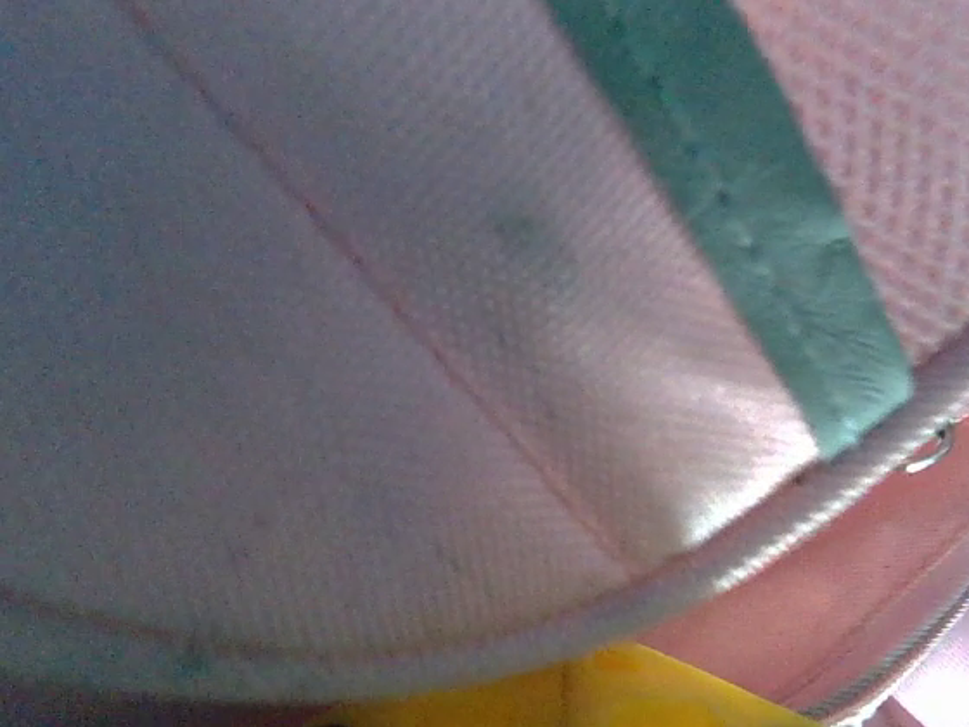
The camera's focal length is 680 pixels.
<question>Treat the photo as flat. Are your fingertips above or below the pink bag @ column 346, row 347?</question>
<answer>Below</answer>
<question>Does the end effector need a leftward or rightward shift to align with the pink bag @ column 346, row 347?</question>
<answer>Left</answer>
